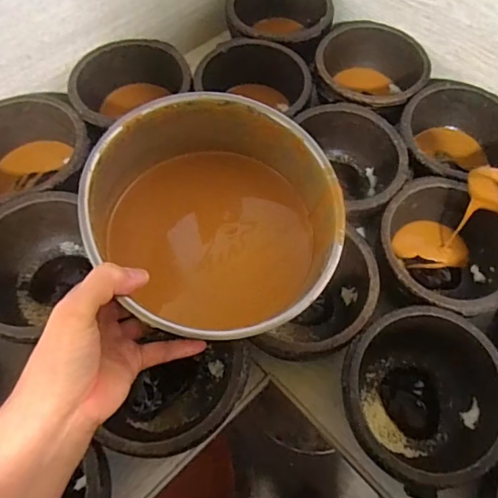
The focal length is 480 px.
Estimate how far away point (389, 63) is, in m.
0.614
